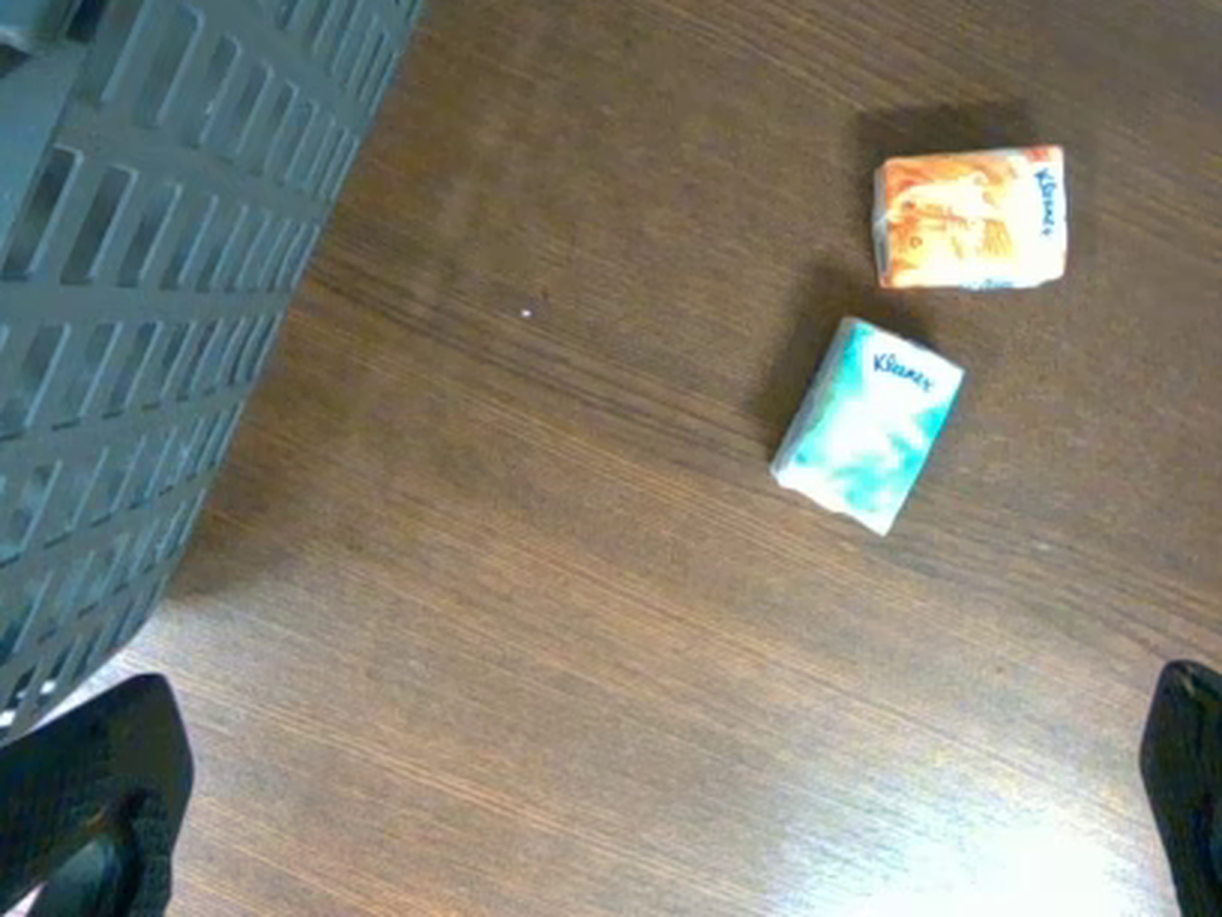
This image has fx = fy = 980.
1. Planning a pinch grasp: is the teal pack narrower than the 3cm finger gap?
no
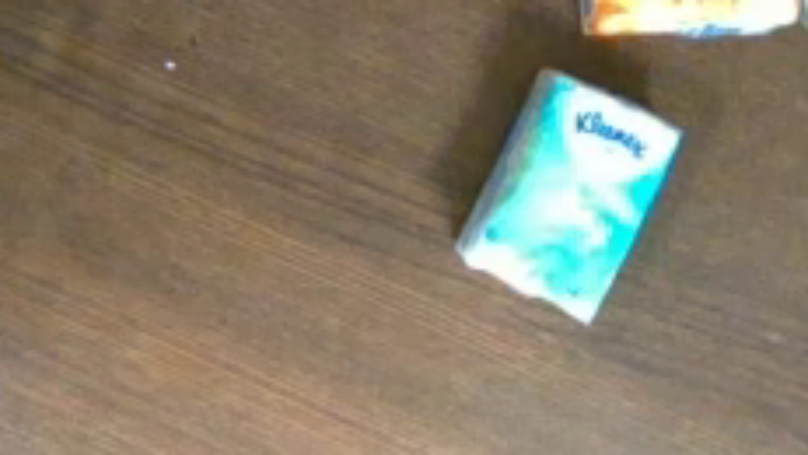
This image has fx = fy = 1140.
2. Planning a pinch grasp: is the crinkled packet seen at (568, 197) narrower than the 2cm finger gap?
no
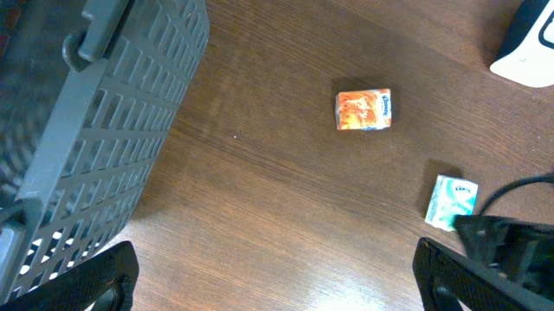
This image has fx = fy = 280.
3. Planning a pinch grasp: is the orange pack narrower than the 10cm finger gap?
yes
